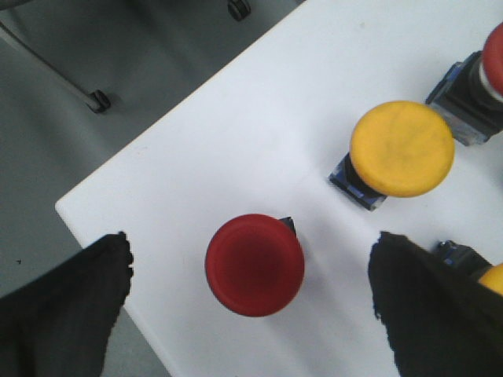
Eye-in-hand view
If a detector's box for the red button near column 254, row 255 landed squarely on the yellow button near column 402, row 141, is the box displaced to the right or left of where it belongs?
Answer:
right
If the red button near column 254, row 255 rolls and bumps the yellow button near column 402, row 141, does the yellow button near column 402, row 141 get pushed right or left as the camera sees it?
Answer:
right
